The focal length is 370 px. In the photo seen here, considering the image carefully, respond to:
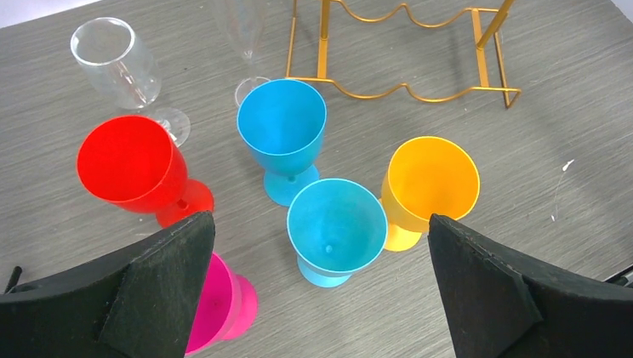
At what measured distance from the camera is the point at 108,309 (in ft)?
0.26

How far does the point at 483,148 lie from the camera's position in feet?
1.72

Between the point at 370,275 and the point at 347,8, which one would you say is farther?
the point at 347,8

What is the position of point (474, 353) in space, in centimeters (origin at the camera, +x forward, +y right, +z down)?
(10.5, 4.6, 5.1)

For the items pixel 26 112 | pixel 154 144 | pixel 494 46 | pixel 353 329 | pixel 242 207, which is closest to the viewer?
pixel 154 144

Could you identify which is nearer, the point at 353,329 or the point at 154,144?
the point at 154,144

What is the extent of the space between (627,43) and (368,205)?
611mm

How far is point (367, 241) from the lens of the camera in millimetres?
344

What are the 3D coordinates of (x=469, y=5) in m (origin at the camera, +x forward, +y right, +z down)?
(0.623, 0.265, -0.301)

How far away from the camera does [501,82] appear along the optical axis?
22.28 inches

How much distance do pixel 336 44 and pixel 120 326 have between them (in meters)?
0.56

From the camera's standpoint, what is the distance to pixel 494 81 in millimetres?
567

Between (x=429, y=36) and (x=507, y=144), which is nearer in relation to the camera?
(x=507, y=144)

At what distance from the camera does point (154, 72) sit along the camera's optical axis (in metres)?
0.41

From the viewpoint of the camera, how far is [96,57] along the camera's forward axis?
380mm

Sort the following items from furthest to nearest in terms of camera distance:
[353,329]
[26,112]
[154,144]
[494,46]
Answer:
[494,46] → [26,112] → [353,329] → [154,144]

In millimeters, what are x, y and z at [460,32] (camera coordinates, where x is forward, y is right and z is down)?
(601, 240, -244)

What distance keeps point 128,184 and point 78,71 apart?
28.4 centimetres

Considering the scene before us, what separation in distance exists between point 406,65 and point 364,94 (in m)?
0.09

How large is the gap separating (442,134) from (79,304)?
0.52m

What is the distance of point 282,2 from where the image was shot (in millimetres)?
614

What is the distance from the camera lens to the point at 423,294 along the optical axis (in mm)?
448
